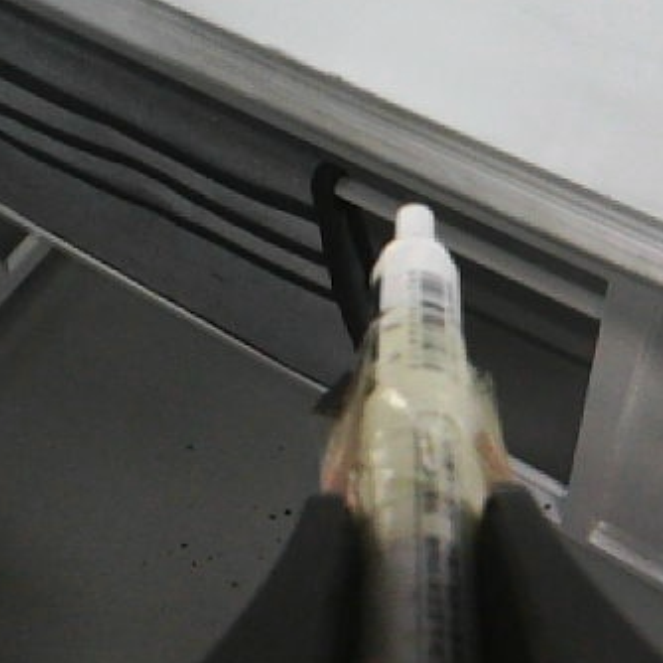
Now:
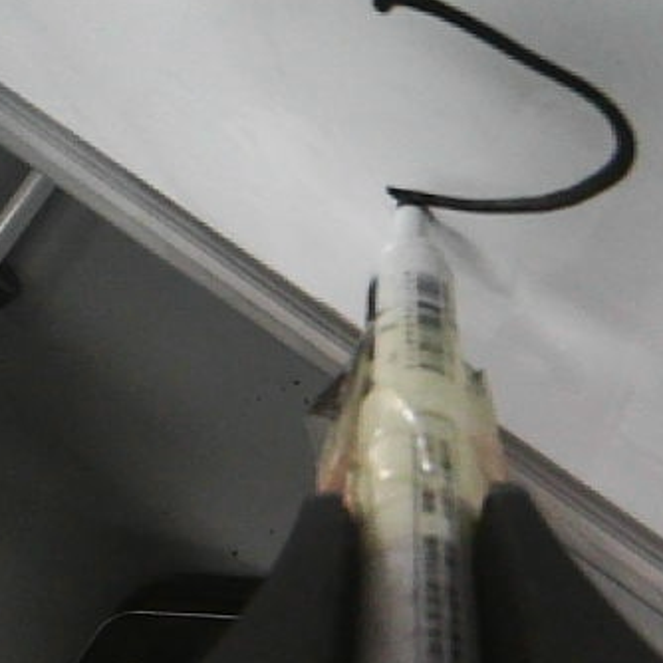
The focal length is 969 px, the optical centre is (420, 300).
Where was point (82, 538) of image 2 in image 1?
out of view
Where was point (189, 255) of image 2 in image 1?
[173, 36]
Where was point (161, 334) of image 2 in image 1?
[48, 502]
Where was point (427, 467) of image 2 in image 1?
moved
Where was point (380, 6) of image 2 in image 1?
out of view
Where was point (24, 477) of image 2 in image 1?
out of view
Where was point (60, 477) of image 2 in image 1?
out of view
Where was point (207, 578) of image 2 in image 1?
out of view
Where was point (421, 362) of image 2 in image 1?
moved
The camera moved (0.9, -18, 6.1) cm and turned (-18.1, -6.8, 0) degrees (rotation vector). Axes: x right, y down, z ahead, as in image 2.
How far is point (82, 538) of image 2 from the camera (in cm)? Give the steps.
Same point in image 1: out of view, so can't triangulate
Estimated depth: about 112.8 cm
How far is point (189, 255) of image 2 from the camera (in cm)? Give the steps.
Same point in image 1: (173, 36)
Lens distortion: small
With the camera's turn undone = (173, 36) rotated by (18.1, 6.8, 0) degrees = (265, -325)
Shift in y = -325 - 255 = -580 px
Pixels from centre = -325 - 300 = -625 px
Depth = (focal length * move down - pixels from centre * move ahead) / shift = (969 * (-18) - (-625) * 6.1) / (-580) = (-17442 - (-3812.5)) / (-580) = -13629.5 / (-580) = 23.5 cm
